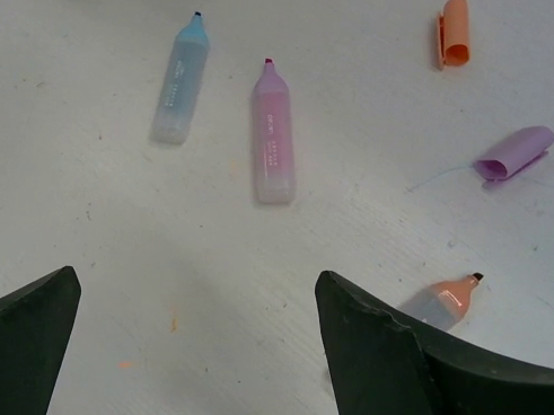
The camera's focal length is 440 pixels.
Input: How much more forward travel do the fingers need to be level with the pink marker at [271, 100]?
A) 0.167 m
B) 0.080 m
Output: A
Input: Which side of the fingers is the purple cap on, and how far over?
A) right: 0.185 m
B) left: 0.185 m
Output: A
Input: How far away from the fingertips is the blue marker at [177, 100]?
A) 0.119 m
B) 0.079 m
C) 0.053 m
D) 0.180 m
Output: D
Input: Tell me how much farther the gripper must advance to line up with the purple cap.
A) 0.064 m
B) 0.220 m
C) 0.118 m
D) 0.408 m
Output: C
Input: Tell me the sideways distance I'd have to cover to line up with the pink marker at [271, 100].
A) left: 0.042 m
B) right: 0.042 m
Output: B
